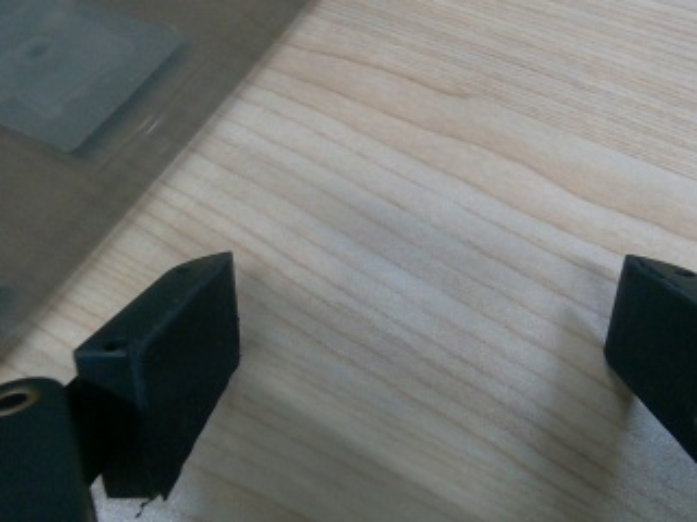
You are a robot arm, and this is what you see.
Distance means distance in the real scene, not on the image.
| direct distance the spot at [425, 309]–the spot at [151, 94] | 10.1 cm. |
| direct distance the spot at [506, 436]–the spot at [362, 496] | 3.0 cm. |
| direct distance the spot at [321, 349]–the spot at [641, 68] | 12.6 cm. |
